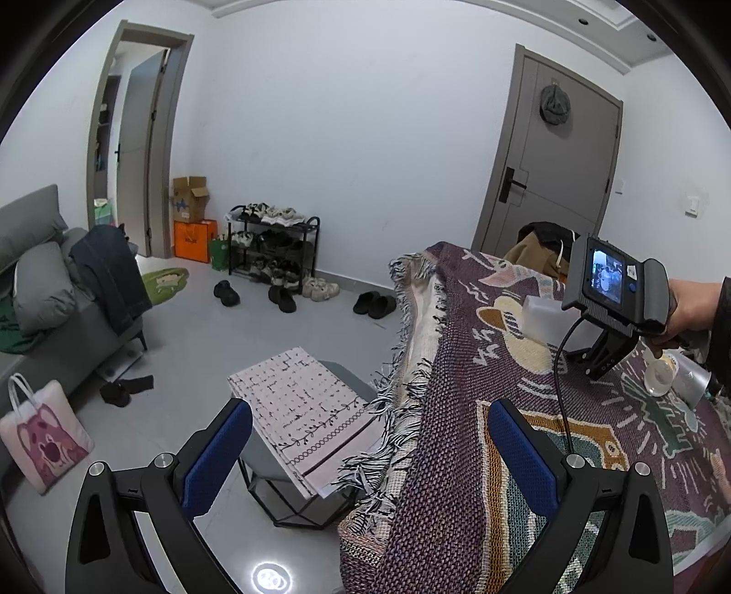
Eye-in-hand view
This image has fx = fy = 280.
### Estimate the distance between the camera and the point at (437, 458).
Approximately 0.15 m.

### Ranking the point at (549, 204) and the point at (436, 499) by distance from the camera, which comes out farther?
The more distant is the point at (549, 204).

### For this image, determine the depth of the point at (334, 117).
1.47 m, roughly.

